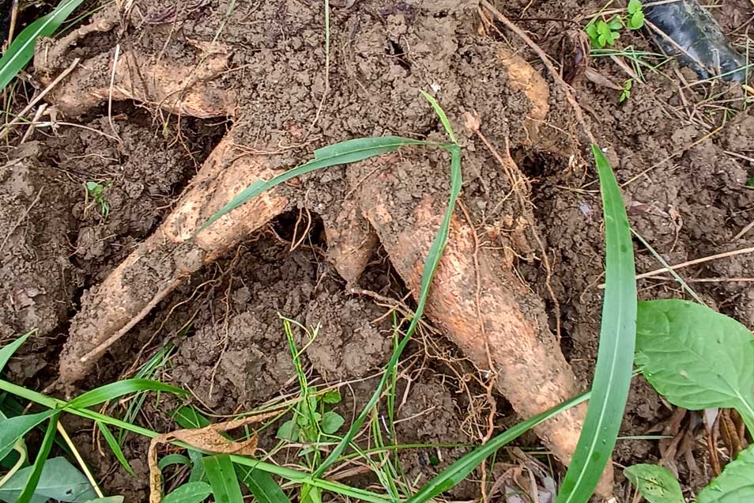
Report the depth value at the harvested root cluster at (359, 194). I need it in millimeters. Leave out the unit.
754
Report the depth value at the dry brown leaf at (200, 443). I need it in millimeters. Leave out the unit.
740
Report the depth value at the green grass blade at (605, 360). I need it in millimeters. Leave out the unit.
635
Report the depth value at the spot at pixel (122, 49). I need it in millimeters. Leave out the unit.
811
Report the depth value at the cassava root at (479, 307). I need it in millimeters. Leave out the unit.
744
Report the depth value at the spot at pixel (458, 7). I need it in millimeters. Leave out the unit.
731
